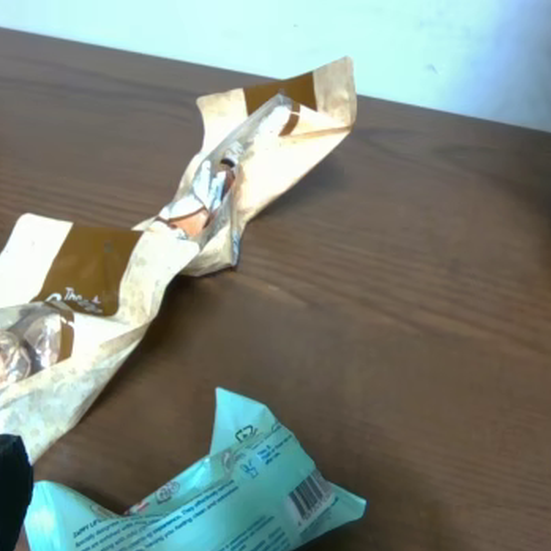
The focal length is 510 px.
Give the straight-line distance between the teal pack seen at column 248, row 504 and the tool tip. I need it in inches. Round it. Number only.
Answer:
4
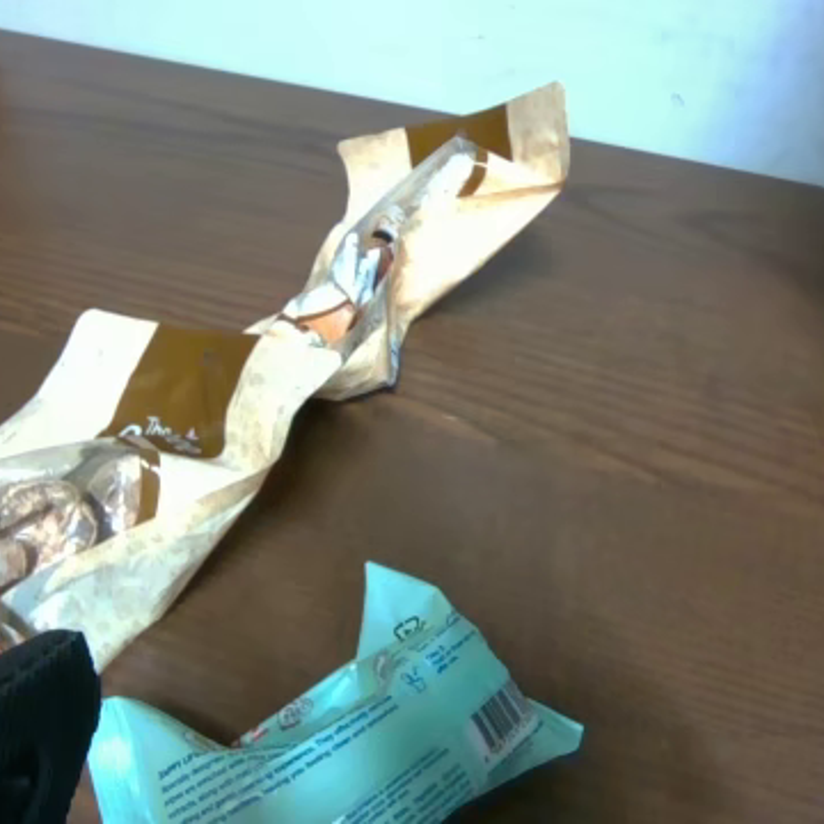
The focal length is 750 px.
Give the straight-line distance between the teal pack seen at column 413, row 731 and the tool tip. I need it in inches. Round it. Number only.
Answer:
4
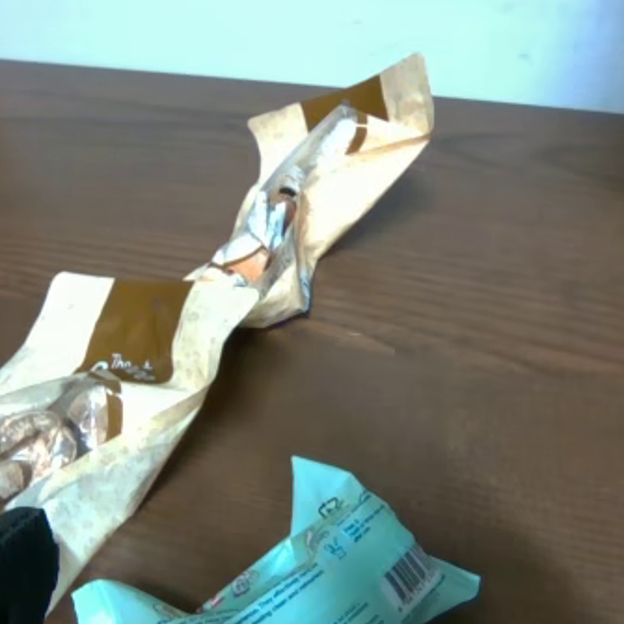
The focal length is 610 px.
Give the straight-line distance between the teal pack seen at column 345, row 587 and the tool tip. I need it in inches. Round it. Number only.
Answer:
4
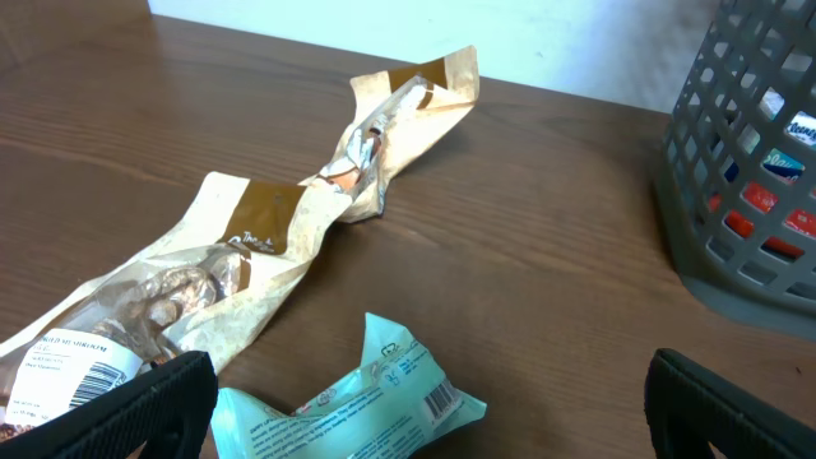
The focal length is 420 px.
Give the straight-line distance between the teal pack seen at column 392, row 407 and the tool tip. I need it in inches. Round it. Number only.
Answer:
4
